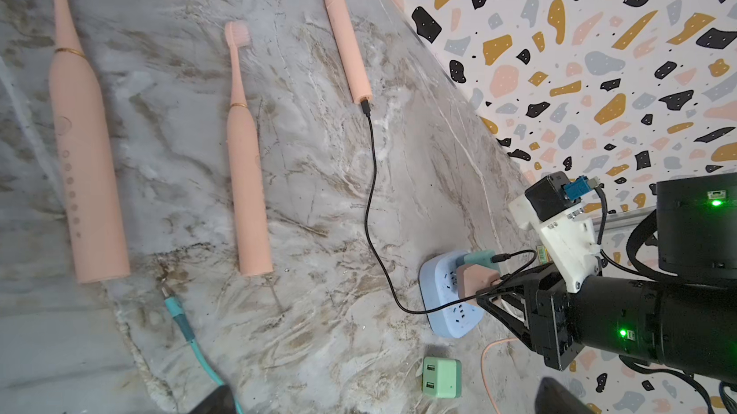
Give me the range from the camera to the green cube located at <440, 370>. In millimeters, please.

347 millimeters

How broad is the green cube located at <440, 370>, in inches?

2 inches

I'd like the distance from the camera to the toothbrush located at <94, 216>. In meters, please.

0.18 meters

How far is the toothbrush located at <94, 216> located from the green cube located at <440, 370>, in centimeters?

34 centimeters

